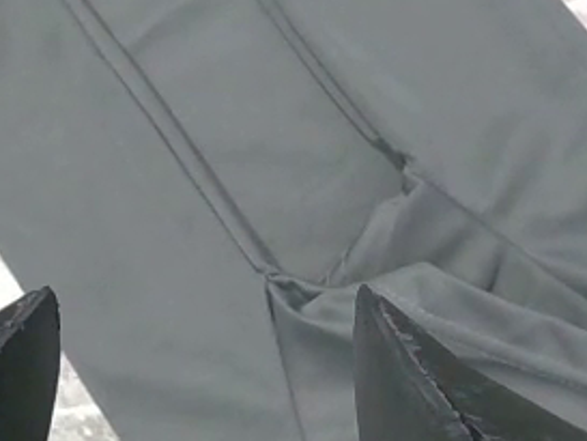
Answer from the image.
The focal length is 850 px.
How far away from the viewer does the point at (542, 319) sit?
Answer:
30.6 centimetres.
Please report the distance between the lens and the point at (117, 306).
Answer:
32.8 centimetres.
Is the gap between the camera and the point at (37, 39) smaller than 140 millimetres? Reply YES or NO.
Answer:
NO.
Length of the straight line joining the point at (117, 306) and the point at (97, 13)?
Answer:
12.3 centimetres.
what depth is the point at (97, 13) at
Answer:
34.9 centimetres.
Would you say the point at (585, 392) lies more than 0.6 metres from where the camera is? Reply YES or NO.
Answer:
NO.
